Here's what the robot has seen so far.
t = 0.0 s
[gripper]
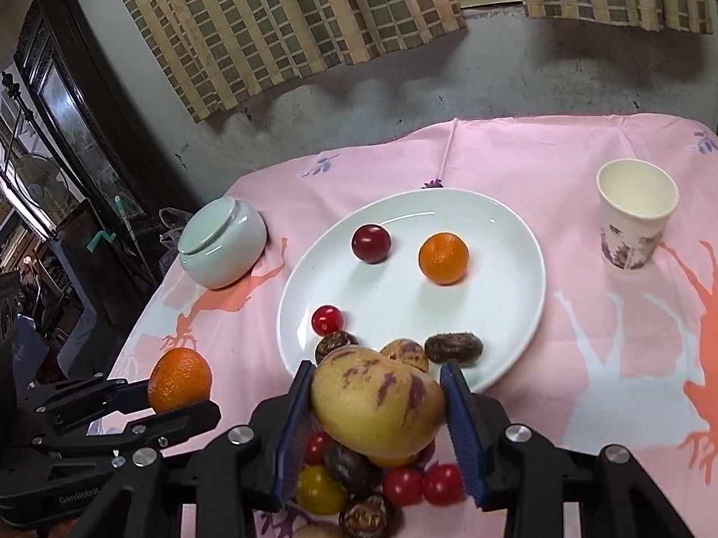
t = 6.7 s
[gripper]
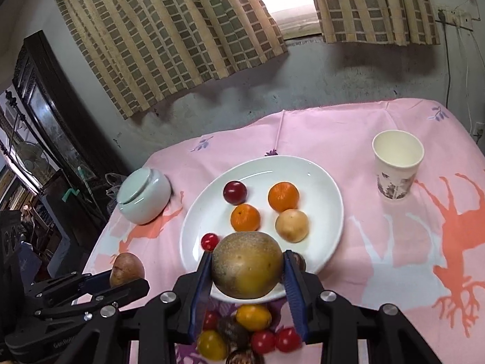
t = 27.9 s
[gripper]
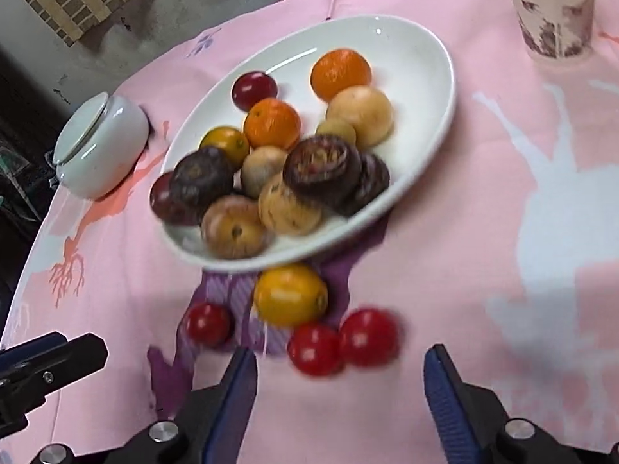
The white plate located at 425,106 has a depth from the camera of 25 cm.
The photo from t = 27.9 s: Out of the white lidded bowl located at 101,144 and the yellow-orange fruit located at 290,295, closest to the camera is the yellow-orange fruit.
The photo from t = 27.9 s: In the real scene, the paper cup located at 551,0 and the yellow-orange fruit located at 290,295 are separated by 24 cm, point to point.
